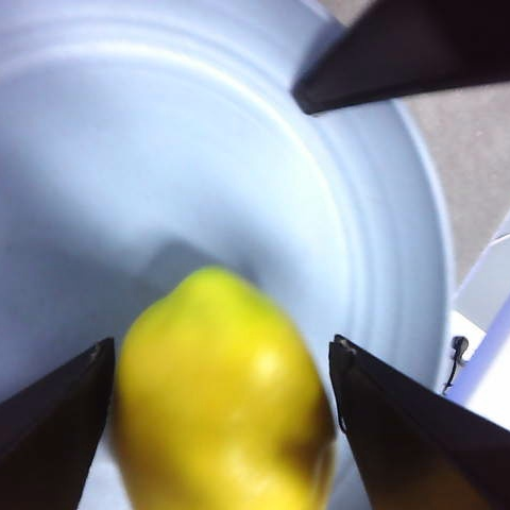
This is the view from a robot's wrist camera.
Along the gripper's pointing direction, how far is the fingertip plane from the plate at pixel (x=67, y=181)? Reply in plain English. Looking down the gripper's axis, the fingertips are behind the plate by 5.7 centimeters.
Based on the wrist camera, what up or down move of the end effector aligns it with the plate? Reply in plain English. From the hand camera's perspective, the plate is offset from the gripper centerline by 3.6 centimeters up.
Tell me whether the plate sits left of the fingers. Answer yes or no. yes
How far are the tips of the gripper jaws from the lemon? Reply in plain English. Straight-line range from the fingertips to the lemon: 2.5 centimeters.
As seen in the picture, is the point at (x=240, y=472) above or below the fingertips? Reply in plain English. In the picture, the point at (x=240, y=472) is below the fingertips.
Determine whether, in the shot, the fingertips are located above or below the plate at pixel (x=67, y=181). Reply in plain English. The fingertips appear below the plate at pixel (x=67, y=181) in the shot.
